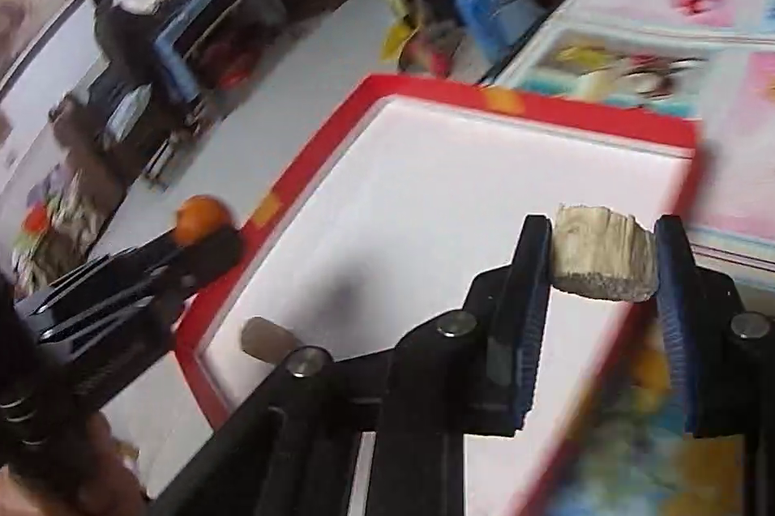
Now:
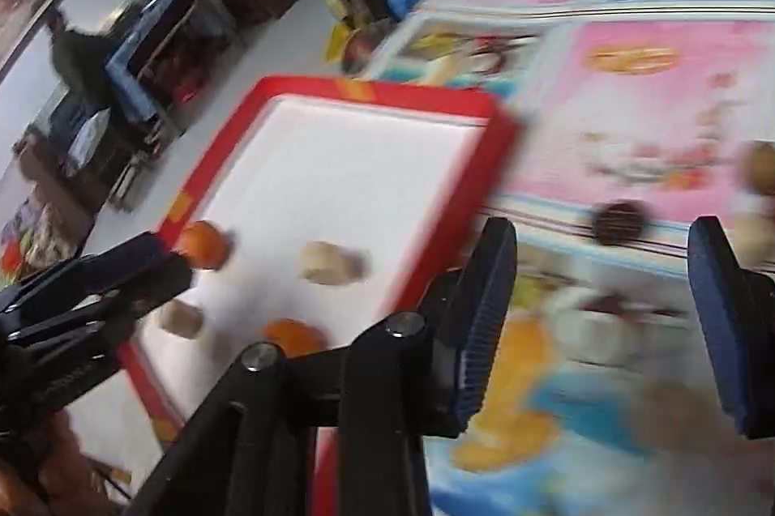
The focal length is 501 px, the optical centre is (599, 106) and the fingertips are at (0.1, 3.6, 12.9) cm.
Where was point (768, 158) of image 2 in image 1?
out of view
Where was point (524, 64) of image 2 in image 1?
[692, 89]
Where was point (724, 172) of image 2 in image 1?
out of view
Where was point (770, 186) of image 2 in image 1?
out of view
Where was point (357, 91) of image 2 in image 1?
[501, 101]
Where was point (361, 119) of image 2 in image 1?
[502, 132]
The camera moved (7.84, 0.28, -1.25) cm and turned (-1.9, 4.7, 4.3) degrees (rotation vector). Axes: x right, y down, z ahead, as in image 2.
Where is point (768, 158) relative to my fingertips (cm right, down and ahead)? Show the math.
In image 1: out of view, so can't triangulate
Depth ≈ 18.7 cm
Right of the camera ≈ 6.6 cm
Down from the camera ≈ 2.0 cm
Offset = (right, down, depth) − fingertips = (6.6, 2.0, 18.7) − (0.1, 3.6, 12.9) = (6.5, -1.6, 5.8) cm
Is that point where the fingertips would close? no
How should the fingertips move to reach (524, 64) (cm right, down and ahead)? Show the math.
In image 1: (692, 89)
Lens distortion: small
Corrected for the turn = (692, 89) rotated by (1.9, -4.7, -4.3) degrees = (648, 67)
Parallax in x = 648 − 524 = 124 px
Pixels from centre = 648 − 599 = 49 px
Depth = (focal length × move right − pixels from centre × move ahead) / parallax = (501 × 7.84 − 49 × (-1.25)) / 124 = (3927.84 − (-61.25)) / 124 = 3989.09 / 124 = 32.2 cm
Right of the camera = (x − centre x) × depth / focal length = (524 − 599) × 32.2 / 501 = -4.8 cm
Down from the camera = (y − centre y) × depth / focal length = (64 − 106) × 32.2 / 501 = -2.7 cm
Offset = (right, down, depth) − fingertips = (-4.8, -2.7, 32.2) − (0.1, 3.6, 12.9) = (-4.9, -6.3, 19.3) cm
Is that point where the fingertips would close? no
